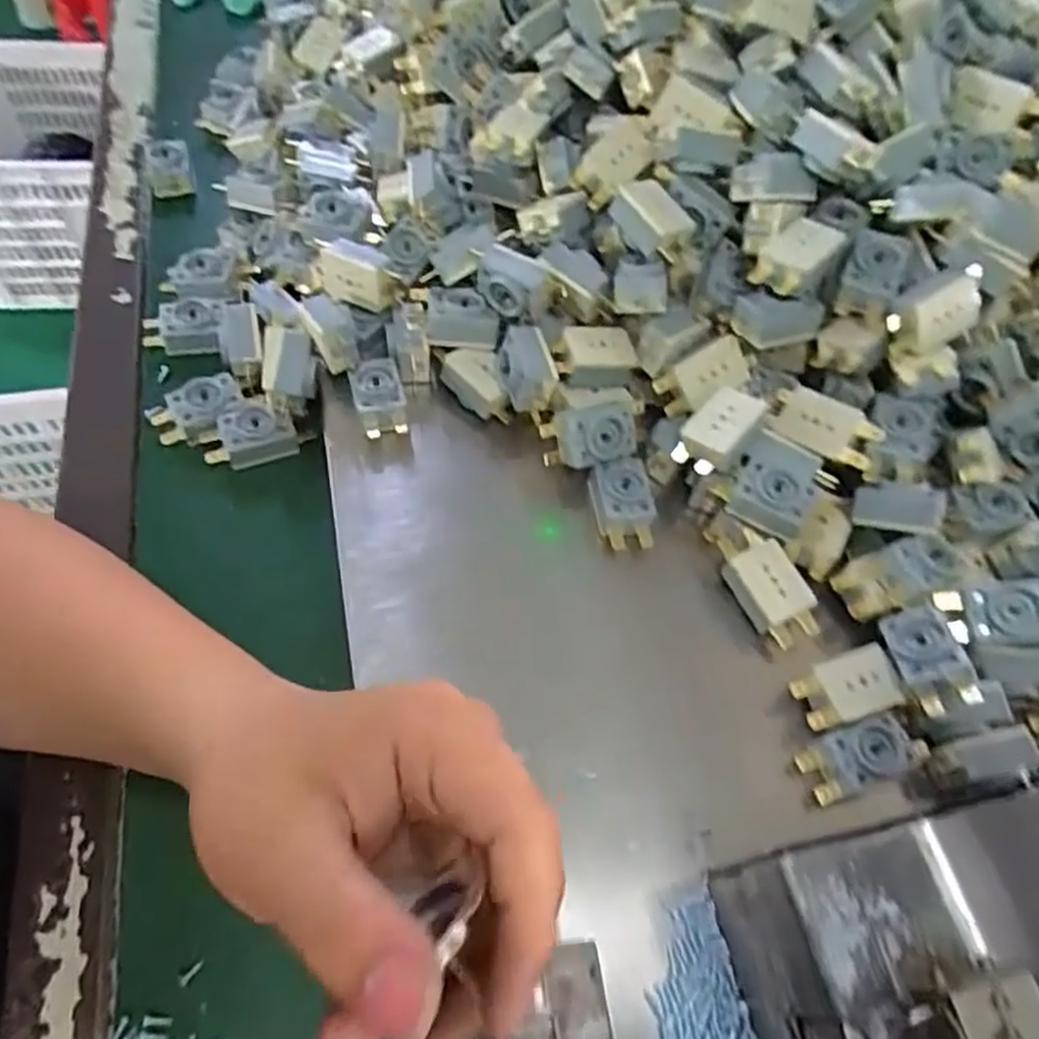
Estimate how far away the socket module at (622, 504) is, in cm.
38.3
